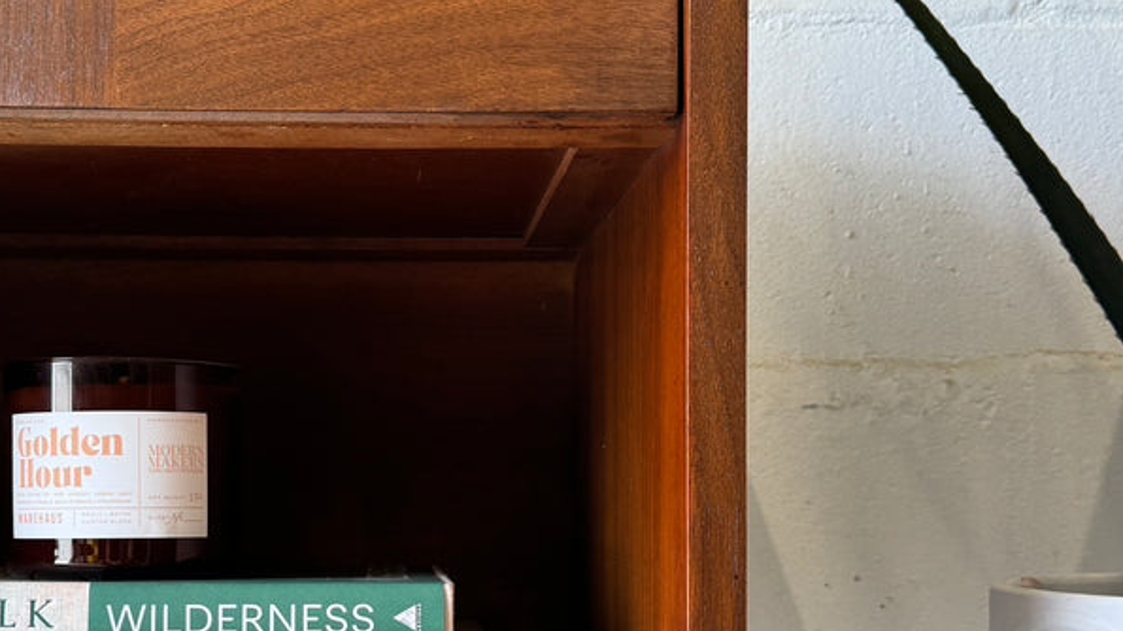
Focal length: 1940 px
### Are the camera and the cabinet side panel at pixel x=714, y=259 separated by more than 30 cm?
Yes.

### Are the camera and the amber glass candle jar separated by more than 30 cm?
Yes.

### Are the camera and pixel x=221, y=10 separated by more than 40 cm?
Yes.

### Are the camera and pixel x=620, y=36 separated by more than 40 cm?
Yes.

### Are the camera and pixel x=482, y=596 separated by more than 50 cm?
Yes.

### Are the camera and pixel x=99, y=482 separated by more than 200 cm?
No.

